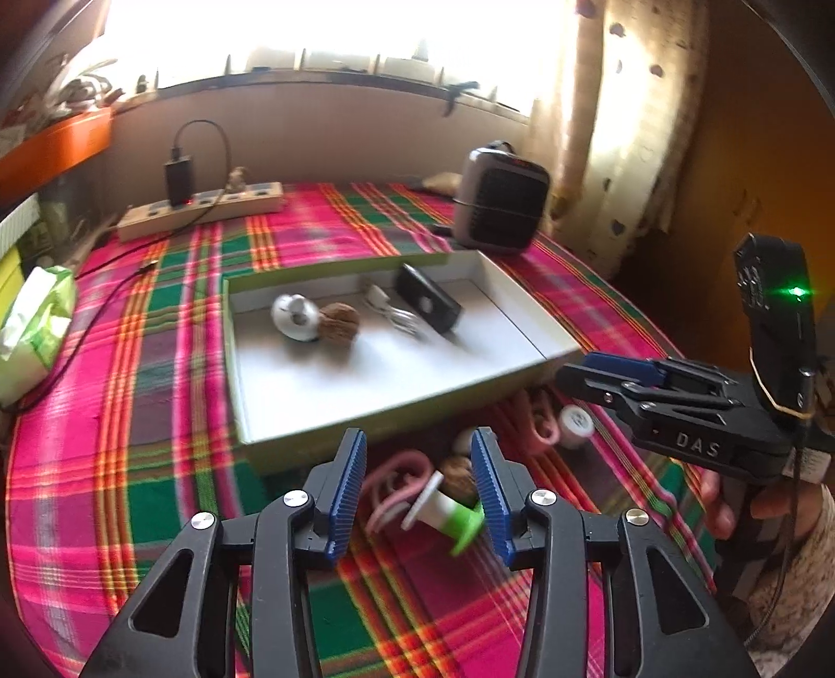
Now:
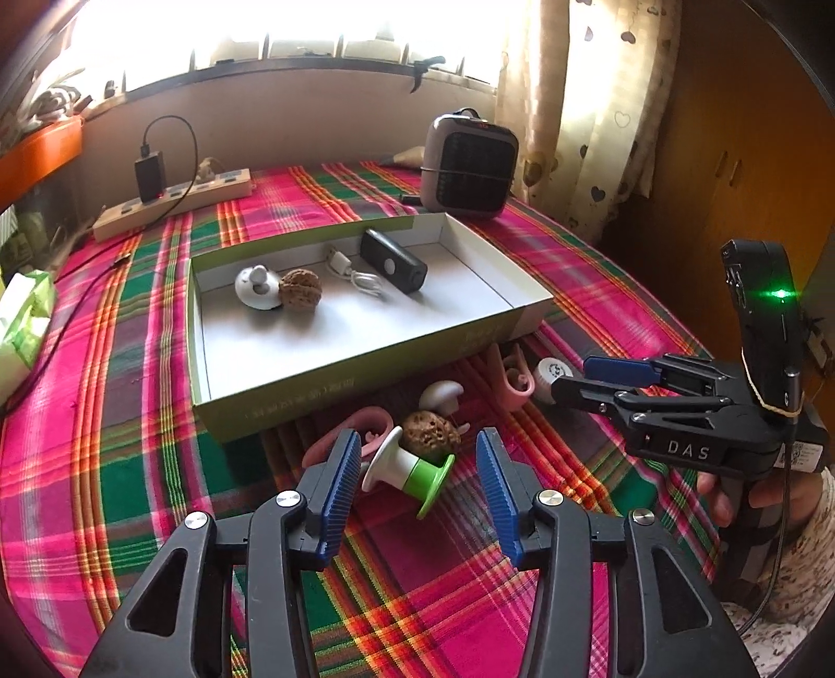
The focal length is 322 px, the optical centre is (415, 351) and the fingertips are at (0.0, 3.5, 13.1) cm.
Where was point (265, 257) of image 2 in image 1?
[302, 285]
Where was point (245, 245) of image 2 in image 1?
[281, 270]
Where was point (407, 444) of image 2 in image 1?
[444, 487]
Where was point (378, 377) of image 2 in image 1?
[417, 421]
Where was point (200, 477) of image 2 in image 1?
[238, 507]
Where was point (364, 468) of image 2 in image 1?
[404, 508]
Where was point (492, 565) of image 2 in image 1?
[512, 596]
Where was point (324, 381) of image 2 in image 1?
[370, 426]
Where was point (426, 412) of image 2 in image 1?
[461, 458]
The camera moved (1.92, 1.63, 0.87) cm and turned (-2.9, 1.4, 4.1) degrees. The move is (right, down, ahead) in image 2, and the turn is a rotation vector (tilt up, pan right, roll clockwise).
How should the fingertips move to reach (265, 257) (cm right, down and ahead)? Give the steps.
In image 1: (302, 285)
Lens distortion: too large to triangulate
Depth by eye ~ 23.0 cm
Right of the camera ~ -12.1 cm
Down from the camera ~ -7.5 cm
Offset = (right, down, depth) - fingertips = (-12.1, -7.5, 23.0) - (0.0, 3.5, 13.1) = (-12.1, -11.0, 9.9) cm
Would closing now pinch that exact spot? no
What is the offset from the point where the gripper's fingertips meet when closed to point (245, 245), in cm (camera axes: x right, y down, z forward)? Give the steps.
In image 1: (281, 270)
Lens distortion: too large to triangulate
Depth by eye ~ 21.3 cm
Right of the camera ~ -13.2 cm
Down from the camera ~ -8.2 cm
Offset = (right, down, depth) - fingertips = (-13.2, -8.2, 21.3) - (0.0, 3.5, 13.1) = (-13.2, -11.7, 8.2) cm
Would closing now pinch that exact spot? no
